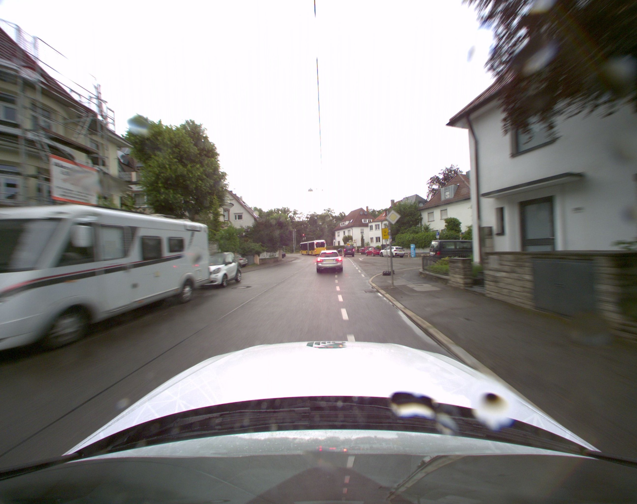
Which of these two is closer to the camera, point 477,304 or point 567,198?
point 477,304

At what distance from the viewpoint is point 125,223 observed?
5.32 metres

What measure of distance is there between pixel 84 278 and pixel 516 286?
8.98m

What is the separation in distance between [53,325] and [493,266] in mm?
9306

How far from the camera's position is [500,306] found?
5602 mm

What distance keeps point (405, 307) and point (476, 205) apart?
601 cm

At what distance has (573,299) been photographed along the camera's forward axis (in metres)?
4.23

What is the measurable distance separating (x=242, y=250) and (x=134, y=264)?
79.9ft

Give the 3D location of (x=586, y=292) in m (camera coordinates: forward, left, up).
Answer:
(4.03, -4.46, -0.69)

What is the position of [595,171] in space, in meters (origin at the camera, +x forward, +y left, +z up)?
(6.32, -7.22, 2.07)

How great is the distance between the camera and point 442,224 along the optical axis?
121 feet

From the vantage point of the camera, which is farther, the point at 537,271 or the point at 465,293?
the point at 465,293

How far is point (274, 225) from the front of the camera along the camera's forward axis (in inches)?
1320

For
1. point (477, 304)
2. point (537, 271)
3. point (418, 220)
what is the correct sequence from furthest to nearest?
point (418, 220) > point (477, 304) > point (537, 271)

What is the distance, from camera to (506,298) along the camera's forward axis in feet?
19.5

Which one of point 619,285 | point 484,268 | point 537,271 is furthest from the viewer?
point 484,268

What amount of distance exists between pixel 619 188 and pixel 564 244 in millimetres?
1725

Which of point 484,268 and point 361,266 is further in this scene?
point 361,266

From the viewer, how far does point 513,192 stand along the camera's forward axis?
7.82 meters

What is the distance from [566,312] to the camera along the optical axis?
4380 millimetres

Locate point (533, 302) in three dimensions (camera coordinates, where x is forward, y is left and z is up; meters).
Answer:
(5.12, -4.53, -1.09)

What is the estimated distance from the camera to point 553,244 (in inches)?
290

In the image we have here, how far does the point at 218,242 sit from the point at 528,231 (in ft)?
62.8
